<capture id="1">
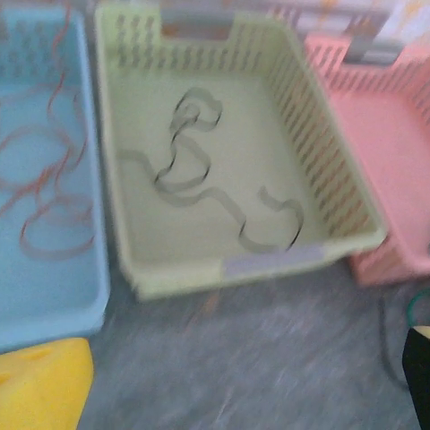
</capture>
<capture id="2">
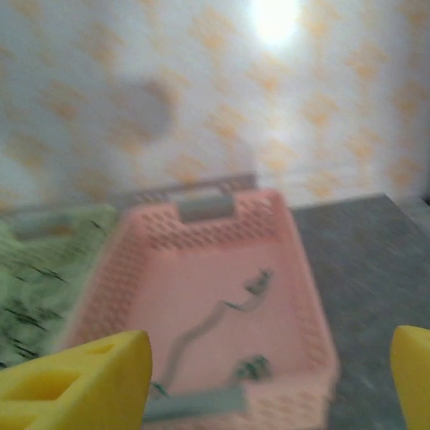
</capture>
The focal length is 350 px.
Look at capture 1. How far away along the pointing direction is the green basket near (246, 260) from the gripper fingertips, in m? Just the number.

0.139

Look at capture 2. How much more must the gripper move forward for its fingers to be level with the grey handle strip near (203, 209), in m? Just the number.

0.361

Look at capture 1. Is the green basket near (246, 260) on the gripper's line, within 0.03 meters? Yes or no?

No.

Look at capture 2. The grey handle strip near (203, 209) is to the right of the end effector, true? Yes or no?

No.

